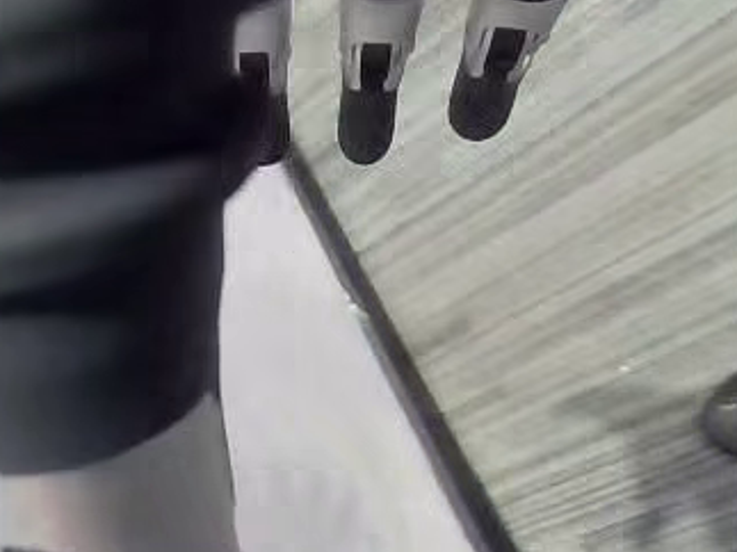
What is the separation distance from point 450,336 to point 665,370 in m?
0.195

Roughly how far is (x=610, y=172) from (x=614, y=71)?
9.1 centimetres

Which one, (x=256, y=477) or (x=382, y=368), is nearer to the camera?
(x=256, y=477)

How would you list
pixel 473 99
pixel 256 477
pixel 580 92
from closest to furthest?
1. pixel 473 99
2. pixel 256 477
3. pixel 580 92

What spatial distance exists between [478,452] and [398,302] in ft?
0.577

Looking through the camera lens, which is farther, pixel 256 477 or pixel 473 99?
pixel 256 477

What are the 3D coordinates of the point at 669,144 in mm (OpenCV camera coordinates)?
(256, -112, 641)

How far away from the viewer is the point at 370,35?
0.517 ft

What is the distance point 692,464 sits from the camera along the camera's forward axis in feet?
2.001

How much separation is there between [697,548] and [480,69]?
57.4 centimetres

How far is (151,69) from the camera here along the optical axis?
5.1 cm

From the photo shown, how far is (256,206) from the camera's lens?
71.1 centimetres

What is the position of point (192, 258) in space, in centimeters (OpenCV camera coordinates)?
(-1.6, -0.2, 6.0)

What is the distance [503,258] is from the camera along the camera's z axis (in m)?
0.702

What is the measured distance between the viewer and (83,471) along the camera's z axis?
2.26 inches

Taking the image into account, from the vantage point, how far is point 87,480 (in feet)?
0.191

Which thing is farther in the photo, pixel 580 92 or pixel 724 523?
pixel 580 92

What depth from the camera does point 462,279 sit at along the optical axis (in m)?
0.720

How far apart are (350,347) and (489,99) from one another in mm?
539

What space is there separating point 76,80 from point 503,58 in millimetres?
127

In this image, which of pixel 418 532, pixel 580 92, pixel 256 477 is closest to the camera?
pixel 256 477

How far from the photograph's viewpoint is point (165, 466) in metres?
0.063

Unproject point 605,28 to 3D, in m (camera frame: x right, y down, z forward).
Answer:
(0.212, -0.225, 0.675)
